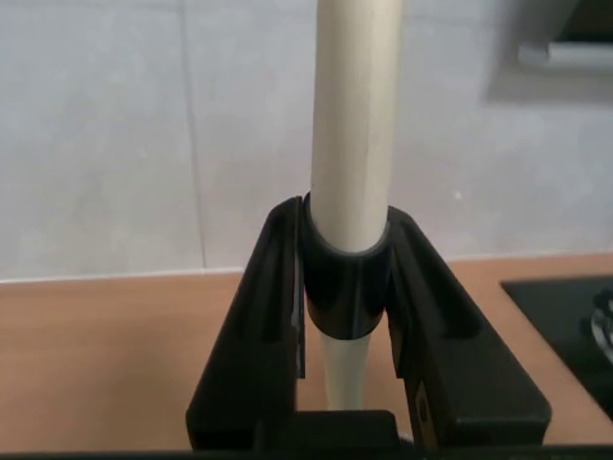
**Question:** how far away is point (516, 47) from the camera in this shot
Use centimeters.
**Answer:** 61.8 cm.

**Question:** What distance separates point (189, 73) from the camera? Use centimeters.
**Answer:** 55.8 cm.

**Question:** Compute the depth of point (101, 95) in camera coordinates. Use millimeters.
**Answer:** 554 mm.

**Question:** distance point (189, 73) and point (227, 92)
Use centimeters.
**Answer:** 5.5 cm.

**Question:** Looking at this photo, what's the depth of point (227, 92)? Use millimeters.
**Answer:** 580 mm.

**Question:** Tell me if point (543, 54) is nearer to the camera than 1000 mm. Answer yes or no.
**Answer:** Yes.

